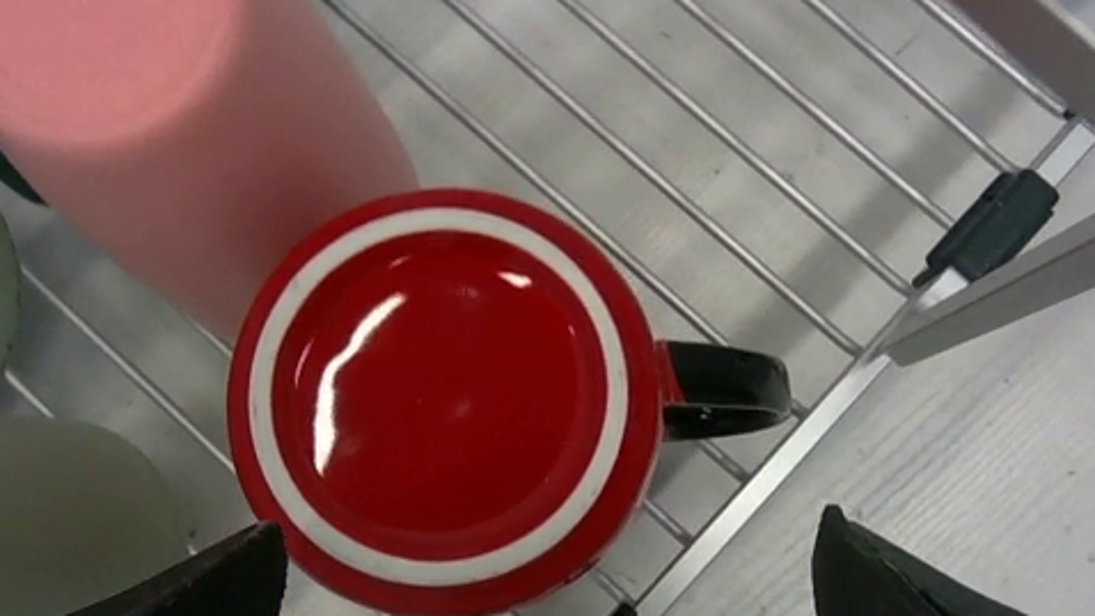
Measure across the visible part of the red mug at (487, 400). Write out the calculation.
Physical size ~ 8.0 cm
Edge pixels: (344, 215), (603, 549)
Size in the image = sqrt((603 - 344)**2 + (549 - 215)**2) = 423 px
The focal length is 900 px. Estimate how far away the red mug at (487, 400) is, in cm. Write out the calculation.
Distance = focal length * physical size / size in the image = 900 * 8.0 / 423 = 17.0 cm
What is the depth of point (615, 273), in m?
0.168
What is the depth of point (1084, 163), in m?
0.305
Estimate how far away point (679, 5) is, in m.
0.306
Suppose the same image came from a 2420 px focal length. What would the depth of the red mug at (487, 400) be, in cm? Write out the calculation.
Distance = focal length * physical size / size in the image = 2420 * 8.0 / 423 = 45.8 cm
